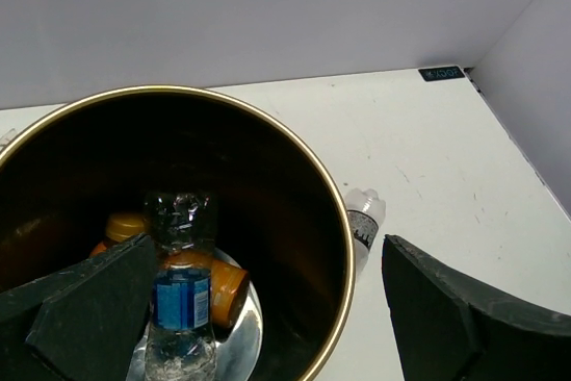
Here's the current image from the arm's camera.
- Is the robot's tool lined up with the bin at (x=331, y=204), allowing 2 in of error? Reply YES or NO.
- NO
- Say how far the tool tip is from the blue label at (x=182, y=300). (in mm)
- 231 mm
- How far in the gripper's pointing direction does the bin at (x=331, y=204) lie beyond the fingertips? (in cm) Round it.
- 9 cm
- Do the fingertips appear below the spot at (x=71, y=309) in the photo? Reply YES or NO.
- NO
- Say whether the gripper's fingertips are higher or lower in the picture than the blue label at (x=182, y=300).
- higher
